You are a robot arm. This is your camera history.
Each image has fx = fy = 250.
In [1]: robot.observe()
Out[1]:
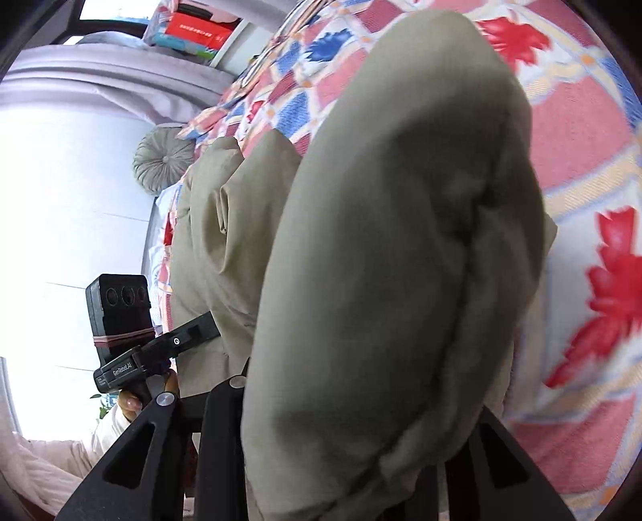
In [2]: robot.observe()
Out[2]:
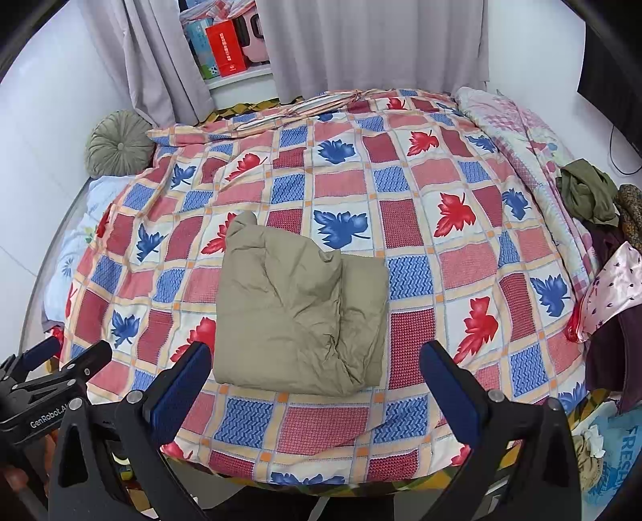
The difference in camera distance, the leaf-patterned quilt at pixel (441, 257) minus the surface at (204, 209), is -6.3 in.
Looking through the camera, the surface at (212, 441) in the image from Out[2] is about 14.3 in away.
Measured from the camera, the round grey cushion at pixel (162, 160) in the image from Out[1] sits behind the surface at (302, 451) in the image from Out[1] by 34.9 in.
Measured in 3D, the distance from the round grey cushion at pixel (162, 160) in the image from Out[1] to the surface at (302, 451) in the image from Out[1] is 51.3 in.
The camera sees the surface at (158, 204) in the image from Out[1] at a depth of 39.0 in.
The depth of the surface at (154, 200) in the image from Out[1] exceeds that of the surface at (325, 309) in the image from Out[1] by 37.7 in.
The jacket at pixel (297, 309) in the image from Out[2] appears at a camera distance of 15.5 in.
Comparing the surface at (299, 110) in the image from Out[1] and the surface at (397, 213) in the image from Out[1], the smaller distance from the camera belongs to the surface at (397, 213) in the image from Out[1].
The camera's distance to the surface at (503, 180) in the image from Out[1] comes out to 1.9 in.
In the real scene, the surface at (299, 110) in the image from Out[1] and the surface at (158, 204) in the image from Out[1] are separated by 35.6 in, point to point.
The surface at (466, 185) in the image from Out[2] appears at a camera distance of 22.5 in.
